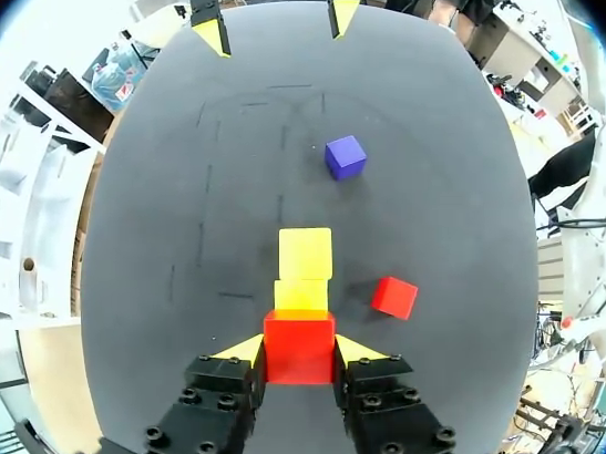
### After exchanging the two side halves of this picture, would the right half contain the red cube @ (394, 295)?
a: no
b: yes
a

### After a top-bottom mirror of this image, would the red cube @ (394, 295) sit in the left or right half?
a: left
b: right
b

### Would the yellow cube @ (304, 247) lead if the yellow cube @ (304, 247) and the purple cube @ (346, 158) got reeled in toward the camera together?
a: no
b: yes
b

